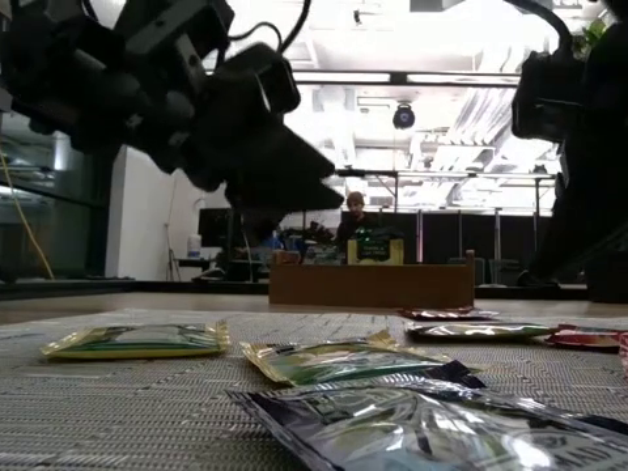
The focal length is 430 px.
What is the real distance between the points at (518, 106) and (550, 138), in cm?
3.4
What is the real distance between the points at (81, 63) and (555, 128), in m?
0.347
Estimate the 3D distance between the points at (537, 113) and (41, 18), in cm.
36.1
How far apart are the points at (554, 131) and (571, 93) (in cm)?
3.7
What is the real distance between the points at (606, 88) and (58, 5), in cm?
39.9
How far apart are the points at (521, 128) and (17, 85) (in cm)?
36.6
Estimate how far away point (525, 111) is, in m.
0.283
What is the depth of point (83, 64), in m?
0.320
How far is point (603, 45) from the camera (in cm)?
18.3
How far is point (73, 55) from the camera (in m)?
0.313
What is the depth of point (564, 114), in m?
0.272
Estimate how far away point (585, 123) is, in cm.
27.1
